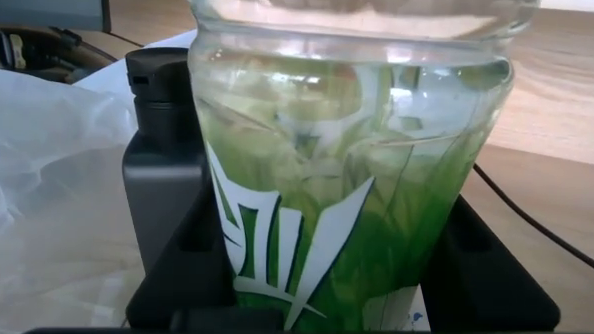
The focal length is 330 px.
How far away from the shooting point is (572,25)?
299 mm

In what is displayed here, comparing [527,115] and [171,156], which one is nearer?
[171,156]

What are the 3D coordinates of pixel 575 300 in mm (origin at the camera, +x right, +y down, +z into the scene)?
(179, 86, 209)

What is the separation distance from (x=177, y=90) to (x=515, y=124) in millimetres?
367

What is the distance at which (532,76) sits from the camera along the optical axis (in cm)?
33.0

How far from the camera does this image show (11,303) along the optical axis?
139mm

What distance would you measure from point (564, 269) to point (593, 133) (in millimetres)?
187

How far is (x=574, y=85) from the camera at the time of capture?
320mm

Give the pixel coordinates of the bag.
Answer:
(51,195)

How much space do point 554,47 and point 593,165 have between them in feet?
0.47

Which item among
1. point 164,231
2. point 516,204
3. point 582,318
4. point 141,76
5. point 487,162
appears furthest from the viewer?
point 487,162

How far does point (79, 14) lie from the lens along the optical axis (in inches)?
14.09

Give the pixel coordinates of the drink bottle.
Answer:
(351, 186)

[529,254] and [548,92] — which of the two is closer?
[529,254]

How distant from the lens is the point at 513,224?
10.80 inches

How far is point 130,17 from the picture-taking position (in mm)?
469

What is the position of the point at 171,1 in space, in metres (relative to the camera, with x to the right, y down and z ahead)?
(-0.165, -0.218, 0.432)

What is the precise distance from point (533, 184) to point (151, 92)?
0.37 m

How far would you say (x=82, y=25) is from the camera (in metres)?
0.36
